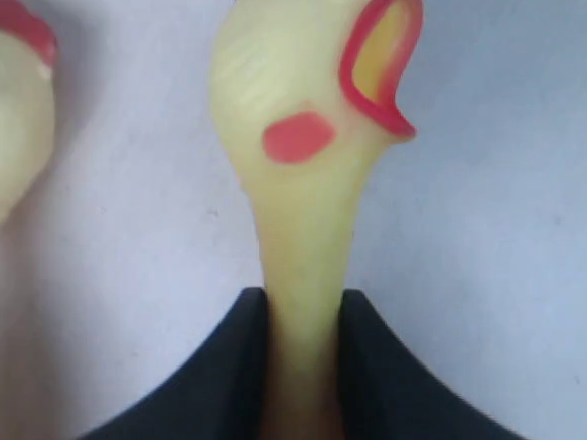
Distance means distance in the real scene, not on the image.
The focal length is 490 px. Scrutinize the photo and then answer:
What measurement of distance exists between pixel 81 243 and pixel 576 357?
18.9 cm

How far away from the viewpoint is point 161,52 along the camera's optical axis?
0.18 metres

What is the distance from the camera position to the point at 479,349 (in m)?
0.19

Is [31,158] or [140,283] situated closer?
[31,158]

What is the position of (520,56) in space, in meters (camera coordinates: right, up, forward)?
(0.092, 0.066, 0.199)

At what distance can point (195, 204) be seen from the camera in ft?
0.60

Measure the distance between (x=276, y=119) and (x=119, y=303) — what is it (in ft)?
0.35

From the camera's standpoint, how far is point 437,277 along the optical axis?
19.0 centimetres

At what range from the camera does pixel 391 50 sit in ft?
0.35

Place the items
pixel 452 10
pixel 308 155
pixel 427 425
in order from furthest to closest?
pixel 452 10 > pixel 308 155 > pixel 427 425

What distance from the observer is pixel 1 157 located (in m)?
0.14

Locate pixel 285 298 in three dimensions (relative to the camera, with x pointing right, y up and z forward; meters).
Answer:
(-0.002, -0.016, 0.106)

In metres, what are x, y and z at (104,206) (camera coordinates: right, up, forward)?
(-0.068, 0.005, 0.179)

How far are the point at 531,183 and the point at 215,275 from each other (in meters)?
0.13

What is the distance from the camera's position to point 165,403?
0.07 m

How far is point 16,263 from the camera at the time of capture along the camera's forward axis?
0.17 meters

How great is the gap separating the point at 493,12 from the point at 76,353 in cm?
20.4

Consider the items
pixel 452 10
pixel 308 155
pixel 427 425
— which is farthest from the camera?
pixel 452 10

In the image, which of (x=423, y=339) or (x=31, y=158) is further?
(x=423, y=339)

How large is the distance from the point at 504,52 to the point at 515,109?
23mm

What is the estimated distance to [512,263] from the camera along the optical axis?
0.636ft

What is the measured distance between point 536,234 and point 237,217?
0.383 ft

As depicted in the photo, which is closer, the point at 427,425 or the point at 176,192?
the point at 427,425
